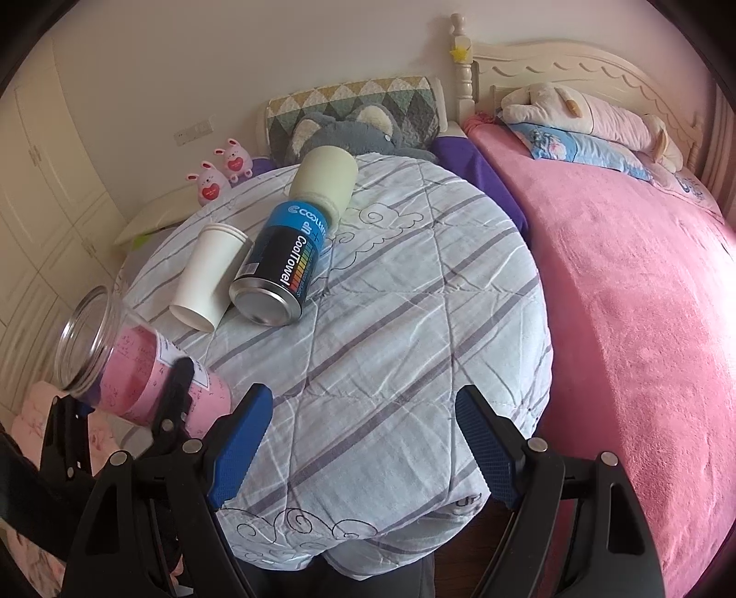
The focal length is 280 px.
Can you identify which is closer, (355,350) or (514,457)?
(514,457)

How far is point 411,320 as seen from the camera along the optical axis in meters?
0.219

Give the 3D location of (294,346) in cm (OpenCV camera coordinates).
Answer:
(-5.5, 2.5, 22.6)

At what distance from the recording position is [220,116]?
100.0 cm

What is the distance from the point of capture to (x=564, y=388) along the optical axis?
404 mm

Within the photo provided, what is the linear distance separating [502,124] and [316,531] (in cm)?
131.5

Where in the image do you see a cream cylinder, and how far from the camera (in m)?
[327,180], 0.290 m

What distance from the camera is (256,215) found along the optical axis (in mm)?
375

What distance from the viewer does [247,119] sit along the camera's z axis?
102.9 centimetres

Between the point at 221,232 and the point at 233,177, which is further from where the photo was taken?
the point at 233,177

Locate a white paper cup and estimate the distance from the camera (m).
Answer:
[207,276], 0.231 m

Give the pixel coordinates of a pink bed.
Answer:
(635, 276)

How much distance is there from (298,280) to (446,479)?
18.0 cm

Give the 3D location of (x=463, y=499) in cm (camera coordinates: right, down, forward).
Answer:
(7.0, 12.7, 15.8)

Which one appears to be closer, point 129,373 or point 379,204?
point 129,373

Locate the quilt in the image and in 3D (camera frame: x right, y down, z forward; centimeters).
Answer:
(414, 322), at (4.0, 0.6, 21.7)

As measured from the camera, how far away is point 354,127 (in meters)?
0.793

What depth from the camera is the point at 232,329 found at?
25.0cm

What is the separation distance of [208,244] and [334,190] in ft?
0.475

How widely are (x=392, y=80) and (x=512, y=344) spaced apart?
1113 millimetres

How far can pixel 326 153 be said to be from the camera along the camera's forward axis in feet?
1.012
